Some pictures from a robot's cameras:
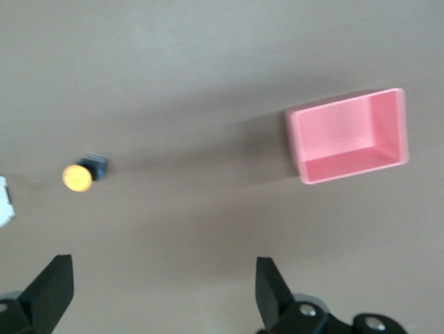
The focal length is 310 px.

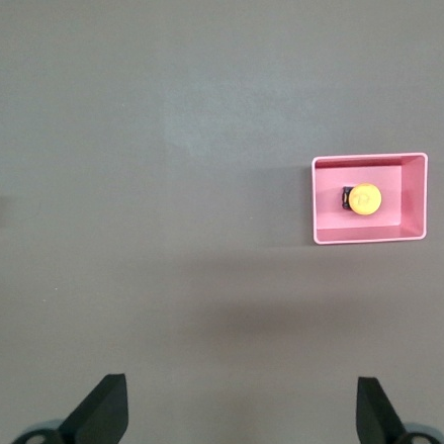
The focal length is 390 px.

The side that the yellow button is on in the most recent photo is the right.
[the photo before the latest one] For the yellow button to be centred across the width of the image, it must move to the right.
